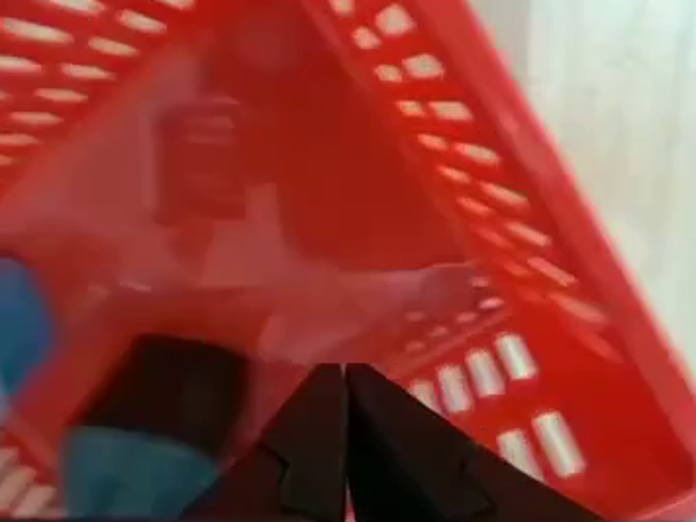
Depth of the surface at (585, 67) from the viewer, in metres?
approx. 0.129 metres
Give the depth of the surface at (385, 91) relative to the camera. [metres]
approx. 0.127 metres
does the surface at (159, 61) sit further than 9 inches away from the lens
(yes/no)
no
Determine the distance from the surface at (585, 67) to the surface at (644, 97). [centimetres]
approx. 1.3 centimetres
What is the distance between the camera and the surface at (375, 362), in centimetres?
approx. 14.9 centimetres
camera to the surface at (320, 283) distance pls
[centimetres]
approx. 14.4 centimetres
